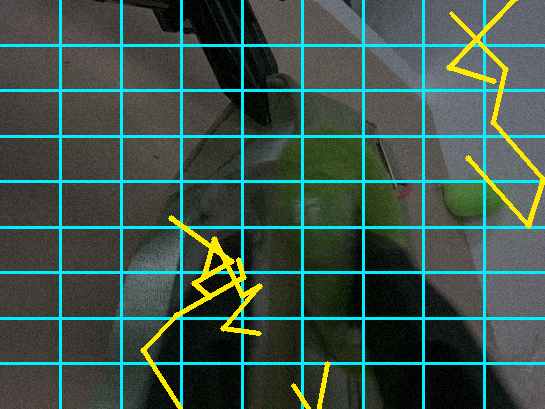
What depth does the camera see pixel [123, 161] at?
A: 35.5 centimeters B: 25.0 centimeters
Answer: B
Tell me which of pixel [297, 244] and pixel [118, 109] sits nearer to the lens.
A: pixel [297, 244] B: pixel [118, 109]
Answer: A
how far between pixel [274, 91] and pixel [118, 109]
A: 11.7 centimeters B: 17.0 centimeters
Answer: B
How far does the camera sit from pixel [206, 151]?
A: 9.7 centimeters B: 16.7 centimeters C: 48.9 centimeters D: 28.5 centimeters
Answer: B
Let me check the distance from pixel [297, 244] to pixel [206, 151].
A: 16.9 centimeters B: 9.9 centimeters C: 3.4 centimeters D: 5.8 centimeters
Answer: B
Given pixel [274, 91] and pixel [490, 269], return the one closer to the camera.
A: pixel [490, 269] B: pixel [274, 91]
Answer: B
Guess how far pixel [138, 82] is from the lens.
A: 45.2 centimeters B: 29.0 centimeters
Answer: B
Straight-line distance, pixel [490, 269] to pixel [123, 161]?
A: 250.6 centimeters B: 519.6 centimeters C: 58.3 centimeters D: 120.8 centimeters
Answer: C
